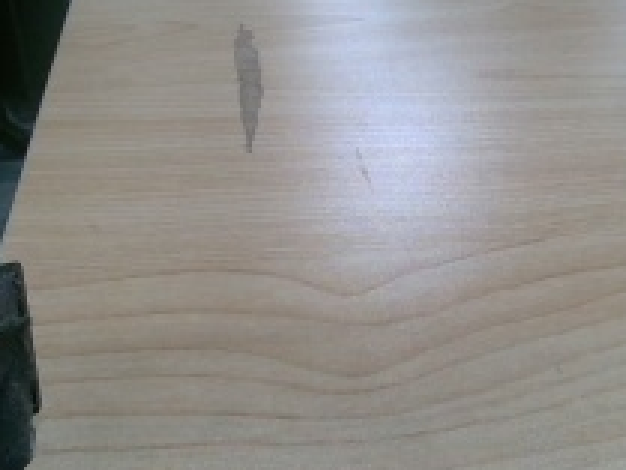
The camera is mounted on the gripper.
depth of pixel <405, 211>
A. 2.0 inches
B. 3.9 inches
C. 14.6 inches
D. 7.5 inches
D.
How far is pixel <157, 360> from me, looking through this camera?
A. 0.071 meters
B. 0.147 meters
B.
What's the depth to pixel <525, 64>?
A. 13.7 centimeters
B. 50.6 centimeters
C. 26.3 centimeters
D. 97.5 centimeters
C.
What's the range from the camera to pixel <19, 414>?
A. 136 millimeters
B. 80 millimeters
B.
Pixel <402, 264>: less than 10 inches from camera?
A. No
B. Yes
B.
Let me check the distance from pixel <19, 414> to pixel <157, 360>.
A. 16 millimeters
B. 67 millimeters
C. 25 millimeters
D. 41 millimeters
B.
